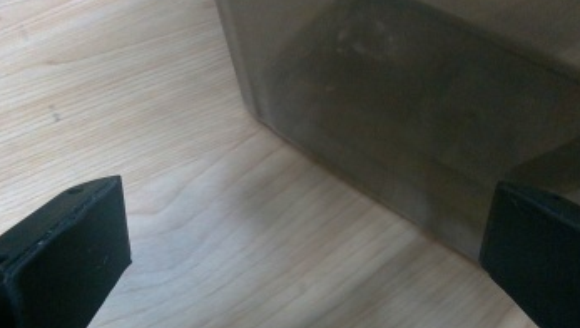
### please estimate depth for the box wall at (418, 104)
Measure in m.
Around 0.091 metres

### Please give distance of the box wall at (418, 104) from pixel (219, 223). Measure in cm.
Around 9.3 centimetres

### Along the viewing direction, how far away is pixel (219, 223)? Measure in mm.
Around 149 millimetres

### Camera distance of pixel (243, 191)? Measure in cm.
Around 15.7 centimetres

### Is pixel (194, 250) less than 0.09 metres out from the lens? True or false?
False

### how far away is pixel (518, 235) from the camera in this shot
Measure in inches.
Around 3.0 inches

